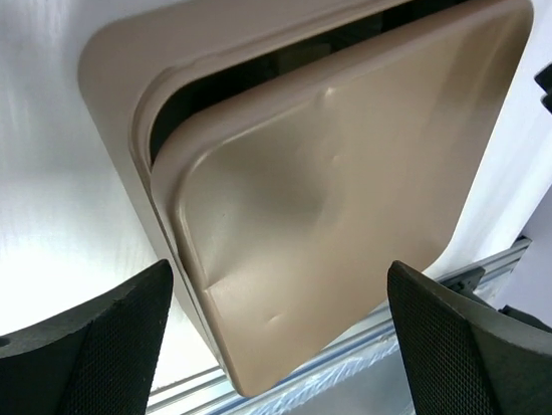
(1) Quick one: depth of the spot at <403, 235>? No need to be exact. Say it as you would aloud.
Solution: twenty-two centimetres
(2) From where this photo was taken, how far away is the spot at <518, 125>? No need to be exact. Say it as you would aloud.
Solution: forty-one centimetres
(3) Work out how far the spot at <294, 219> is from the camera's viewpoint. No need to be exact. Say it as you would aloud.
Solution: fifteen centimetres
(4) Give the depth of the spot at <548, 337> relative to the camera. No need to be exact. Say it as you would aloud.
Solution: eight centimetres
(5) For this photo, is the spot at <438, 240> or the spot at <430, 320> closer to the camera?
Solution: the spot at <430, 320>
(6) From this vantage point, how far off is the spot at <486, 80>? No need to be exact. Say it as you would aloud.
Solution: eighteen centimetres
